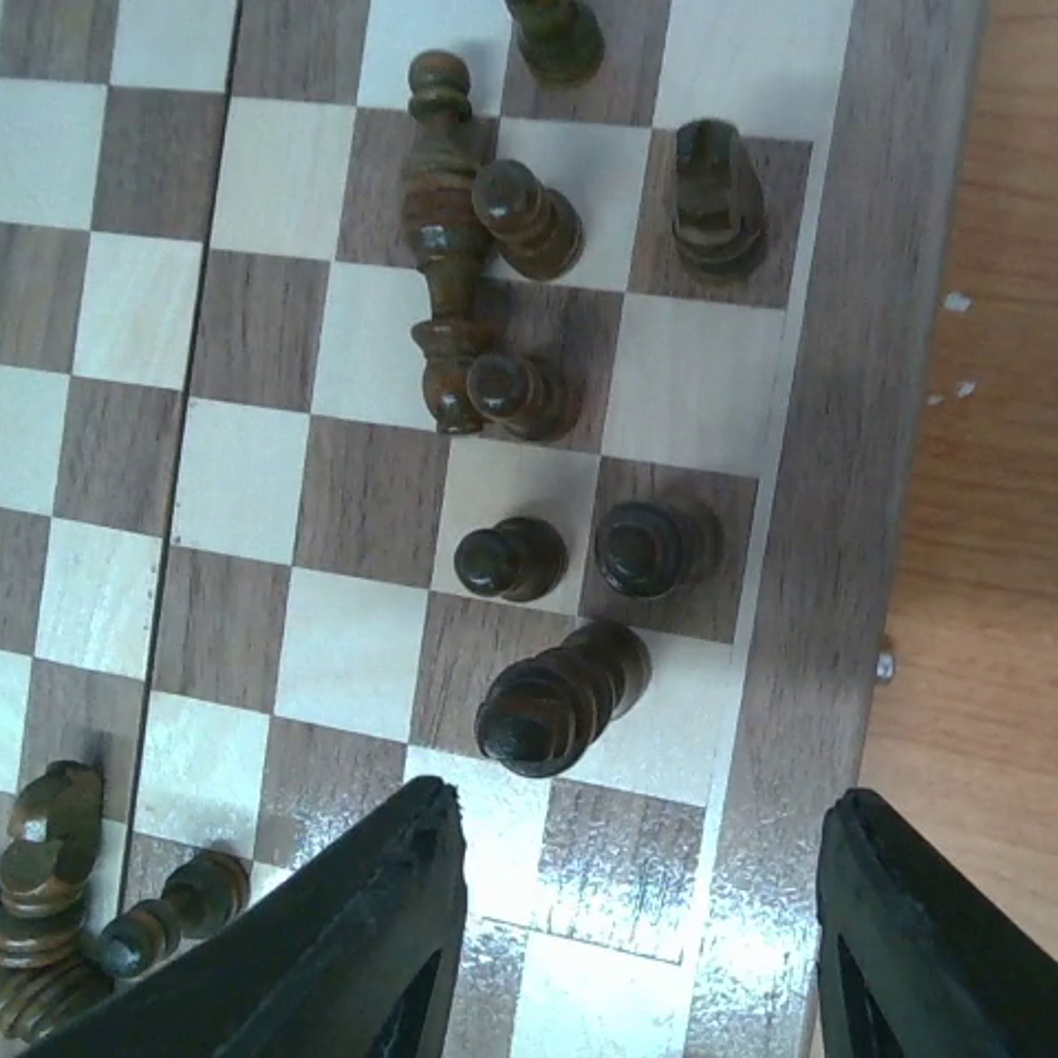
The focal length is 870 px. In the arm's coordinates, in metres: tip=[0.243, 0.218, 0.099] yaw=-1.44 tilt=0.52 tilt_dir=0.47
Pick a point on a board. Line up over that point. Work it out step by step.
Board: pixel (206, 512)
Spot straight below the gripper: (719, 703)
Offset right in the picture ≈ -0.104 m
Offset up in the picture ≈ 0.037 m
Picture right, in the arm's axes = (cos(yaw), sin(yaw)) = (cos(-1.44), sin(-1.44)) = (0.130, -0.991)
Picture up, in the arm's axes = (-sin(yaw), cos(yaw)) = (0.991, 0.130)
Move = offset right · picture right + offset up · picture up = -0.104 · (0.130, -0.991) + 0.037 · (0.991, 0.130) = (0.023, 0.108) m
Goal = tip + move = (0.243, 0.218) + (0.023, 0.108) = (0.266, 0.326) m
Distance to move = √(0.023² + 0.108²) = 0.110 m
Lined up before moving (within 0.02 m)? 0.110 ≥ 0.02, so no
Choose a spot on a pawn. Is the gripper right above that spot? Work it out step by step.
Pawn: pixel (514, 560)
Spot straight below the gripper: (719, 703)
Offset right in the picture ≈ -0.030 m
Offset up in the picture ≈ 0.027 m
Picture right, in the arm's axes = (cos(yaw), sin(yaw)) = (cos(-1.44), sin(-1.44)) = (0.130, -0.991)
Picture up, in the arm's axes = (-sin(yaw), cos(yaw)) = (0.991, 0.130)
Move = offset right · picture right + offset up · picture up = -0.030 · (0.130, -0.991) + 0.027 · (0.991, 0.130) = (0.023, 0.033) m
Goal = tip + move = (0.243, 0.218) + (0.023, 0.033) = (0.266, 0.251) m
Distance to move = √(0.023² + 0.033²) = 0.040 m
Lined up (within 0.02 m)? 0.040 ≥ 0.02, so no
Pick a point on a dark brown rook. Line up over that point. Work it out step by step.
Dark brown rook: pixel (554, 704)
Spot straight below the gripper: (719, 703)
Offset right in the picture ≈ -0.016 m
Offset up in the picture ≈ 0.009 m
Picture right, in the arm's axes = (cos(yaw), sin(yaw)) = (cos(-1.44), sin(-1.44)) = (0.130, -0.991)
Picture up, in the arm's axes = (-sin(yaw), cos(yaw)) = (0.991, 0.130)
Move = offset right · picture right + offset up · picture up = -0.016 · (0.130, -0.991) + 0.009 · (0.991, 0.130) = (0.007, 0.017) m
Goal = tip + move = (0.243, 0.218) + (0.007, 0.017) = (0.250, 0.235) m
Distance to move = √(0.007² + 0.017²) = 0.018 m
Lined up before moving (within 0.02 m)? 0.018 < 0.02, so yes
